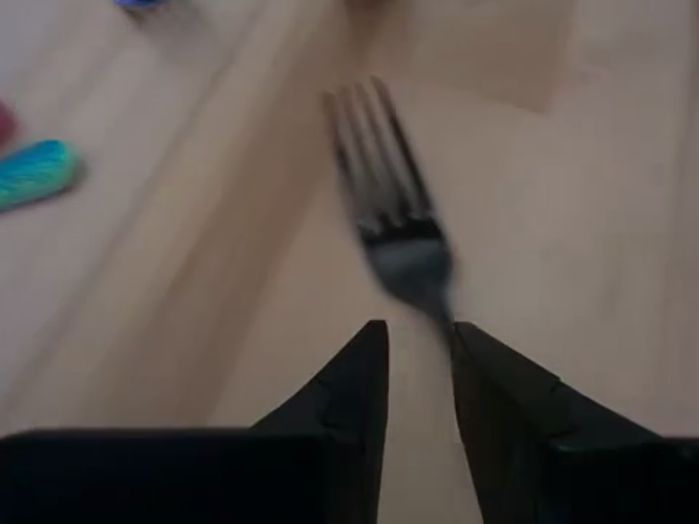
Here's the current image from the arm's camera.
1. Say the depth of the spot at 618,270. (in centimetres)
13.7 centimeters.
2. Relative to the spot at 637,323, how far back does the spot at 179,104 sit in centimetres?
The spot at 179,104 sits 3.4 centimeters further back.
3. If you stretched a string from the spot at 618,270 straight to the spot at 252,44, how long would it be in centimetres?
~14.7 centimeters
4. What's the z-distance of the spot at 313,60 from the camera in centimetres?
About 17.1 centimeters.
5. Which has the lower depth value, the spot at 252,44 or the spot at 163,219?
The spot at 163,219 is closer.
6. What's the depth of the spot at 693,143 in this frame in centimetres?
Its depth is about 15.3 centimeters.
